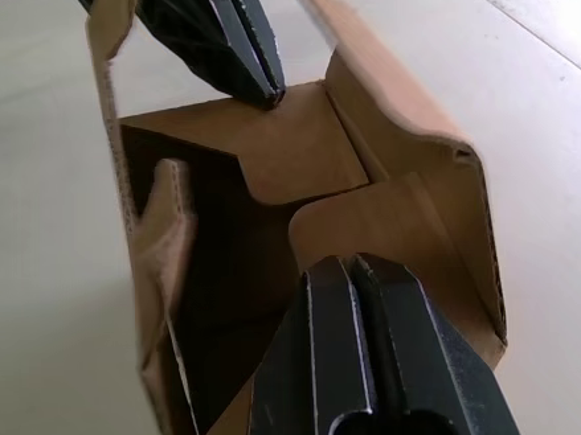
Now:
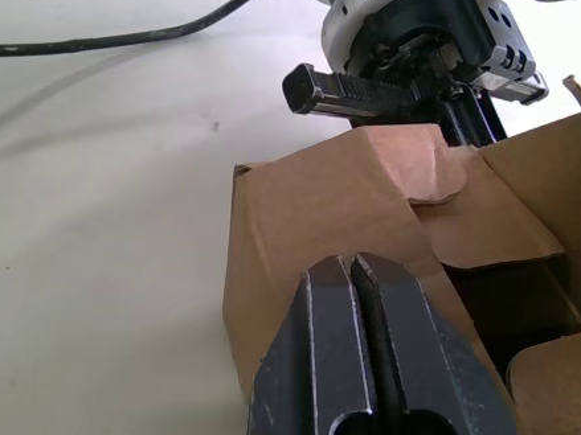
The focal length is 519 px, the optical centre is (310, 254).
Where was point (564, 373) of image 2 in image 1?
[339, 232]
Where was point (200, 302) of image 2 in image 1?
[110, 282]
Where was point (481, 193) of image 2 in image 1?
[298, 120]
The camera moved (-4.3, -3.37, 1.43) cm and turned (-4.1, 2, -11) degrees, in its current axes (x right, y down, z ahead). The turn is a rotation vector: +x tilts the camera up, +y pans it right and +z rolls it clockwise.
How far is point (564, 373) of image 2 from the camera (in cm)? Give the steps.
Match in image 1: (339, 232)
Lens distortion: small
With the camera's turn undone = (339, 232) rotated by (4.1, -2, 11) degrees = (328, 199)
Shift in x = 328 - 564 = -236 px
Pixels from centre = 328 - 310 = 18 px
Depth = (focal length * move right - pixels from centre * move ahead) / shift = (519 * (-4.3) - 18 * 1.43) / (-236) = (-2231.7 - 25.74) / (-236) = -2257.44 / (-236) = 9.6 cm
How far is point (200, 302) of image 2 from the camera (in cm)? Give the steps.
Match in image 1: (110, 282)
Lens distortion: small
With the camera's turn undone = (110, 282) rotated by (4.1, -2, 11) degrees = (91, 204)
Shift in x = 91 - 200 = -109 px
Pixels from centre = 91 - 310 = -219 px
Depth = (focal length * move right - pixels from centre * move ahead) / shift = (519 * (-4.3) - (-219) * 1.43) / (-109) = (-2231.7 - (-313.17)) / (-109) = -1918.53 / (-109) = 17.6 cm
